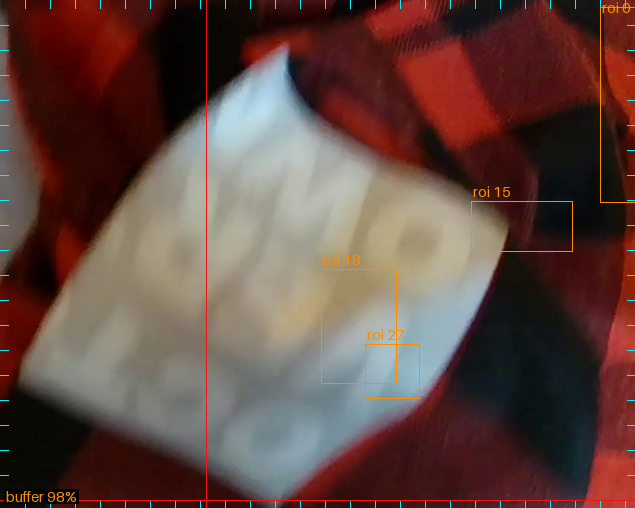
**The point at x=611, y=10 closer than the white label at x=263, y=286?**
No

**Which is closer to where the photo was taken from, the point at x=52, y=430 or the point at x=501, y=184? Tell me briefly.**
The point at x=52, y=430 is in front.

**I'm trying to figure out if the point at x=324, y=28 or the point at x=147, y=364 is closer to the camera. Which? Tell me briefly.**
the point at x=147, y=364

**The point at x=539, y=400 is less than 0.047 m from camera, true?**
No

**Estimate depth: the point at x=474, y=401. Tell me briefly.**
0.103 m.

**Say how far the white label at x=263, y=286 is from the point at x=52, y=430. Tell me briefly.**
Somewhere around 0.044 m.

